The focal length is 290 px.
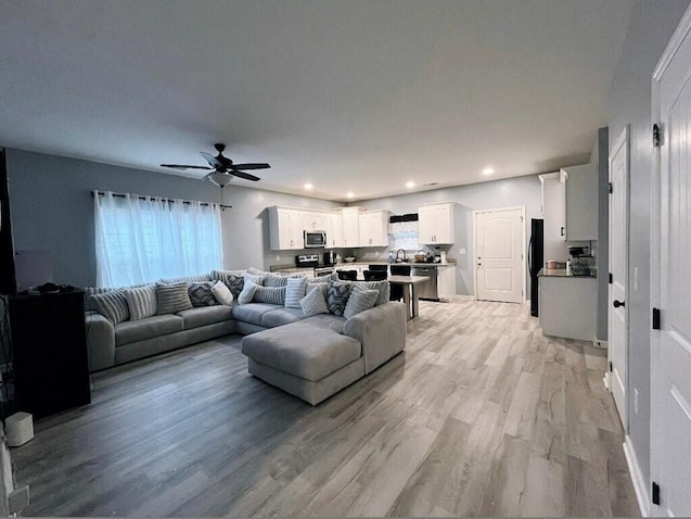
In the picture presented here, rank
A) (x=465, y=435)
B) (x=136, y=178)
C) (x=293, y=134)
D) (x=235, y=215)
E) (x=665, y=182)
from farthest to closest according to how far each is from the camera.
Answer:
(x=235, y=215) → (x=136, y=178) → (x=293, y=134) → (x=465, y=435) → (x=665, y=182)

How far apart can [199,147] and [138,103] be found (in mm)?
1180

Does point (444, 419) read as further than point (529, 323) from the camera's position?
No

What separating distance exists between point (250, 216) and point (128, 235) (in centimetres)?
225

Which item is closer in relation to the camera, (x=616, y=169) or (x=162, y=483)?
(x=162, y=483)

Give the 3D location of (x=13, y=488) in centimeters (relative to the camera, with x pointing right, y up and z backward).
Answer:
(-189, -130, -168)

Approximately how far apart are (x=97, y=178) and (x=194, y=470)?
175 inches

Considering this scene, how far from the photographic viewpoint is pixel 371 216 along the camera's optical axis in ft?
25.9

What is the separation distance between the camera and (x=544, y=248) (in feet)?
16.1

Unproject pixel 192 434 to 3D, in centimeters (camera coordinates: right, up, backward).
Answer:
(-113, -129, -218)

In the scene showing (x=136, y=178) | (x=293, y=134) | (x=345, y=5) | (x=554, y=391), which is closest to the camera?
(x=345, y=5)

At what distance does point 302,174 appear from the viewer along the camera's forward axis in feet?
17.4

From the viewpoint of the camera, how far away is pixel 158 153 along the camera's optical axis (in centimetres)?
402

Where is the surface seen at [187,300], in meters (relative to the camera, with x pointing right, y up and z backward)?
(-2.42, -0.62, -4.51)

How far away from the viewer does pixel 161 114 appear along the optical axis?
2847mm

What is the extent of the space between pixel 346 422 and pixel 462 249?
5537 mm

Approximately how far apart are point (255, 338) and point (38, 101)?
2782 millimetres

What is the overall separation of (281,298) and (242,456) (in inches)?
113

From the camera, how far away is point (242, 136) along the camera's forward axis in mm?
3467

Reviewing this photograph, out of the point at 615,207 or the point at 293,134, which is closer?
the point at 615,207

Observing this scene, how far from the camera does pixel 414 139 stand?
3704 millimetres

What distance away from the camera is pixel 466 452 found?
1.90 metres

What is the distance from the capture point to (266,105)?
2757mm
